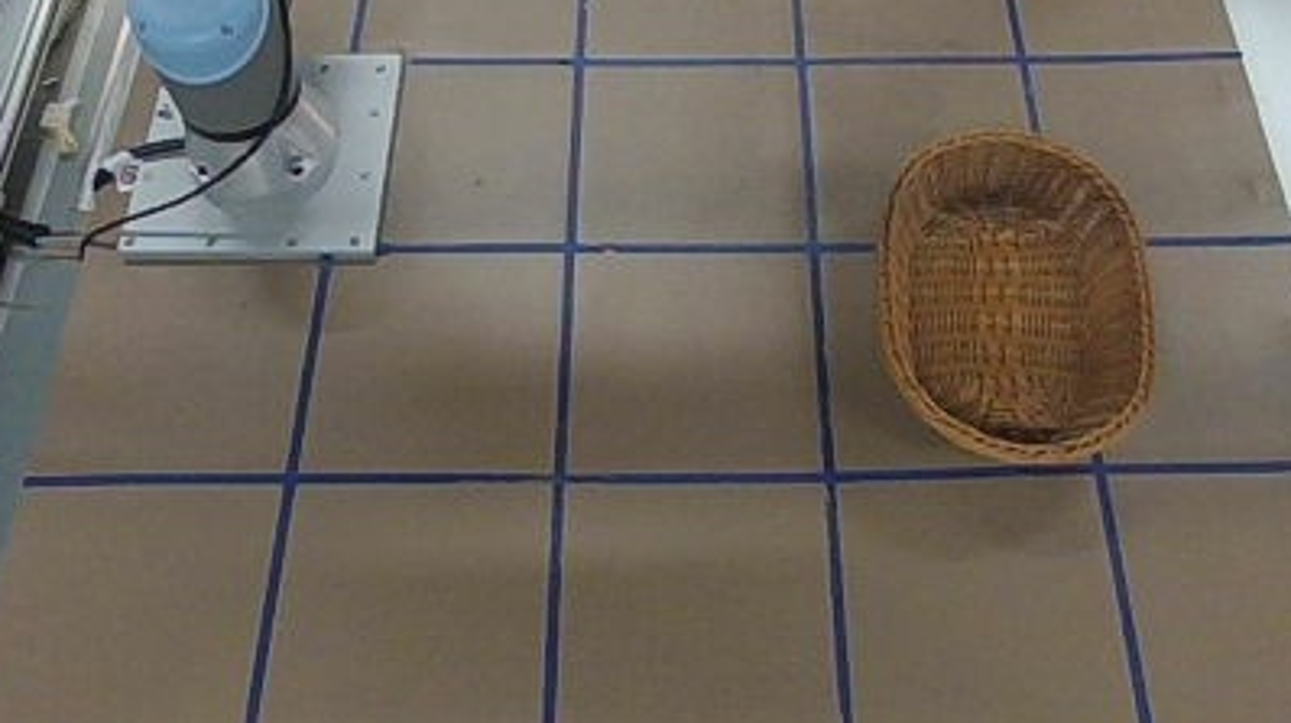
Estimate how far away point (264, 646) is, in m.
0.99
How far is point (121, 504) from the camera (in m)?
1.05
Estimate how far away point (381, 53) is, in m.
1.30
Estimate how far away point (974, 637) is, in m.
0.99
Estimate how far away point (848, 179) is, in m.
1.23
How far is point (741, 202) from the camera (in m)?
1.21
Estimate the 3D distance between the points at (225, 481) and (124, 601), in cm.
12.5
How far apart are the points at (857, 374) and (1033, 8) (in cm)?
51.2
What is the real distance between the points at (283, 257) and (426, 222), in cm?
14.2
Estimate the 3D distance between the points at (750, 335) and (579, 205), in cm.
22.6
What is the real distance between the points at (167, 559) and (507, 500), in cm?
29.4
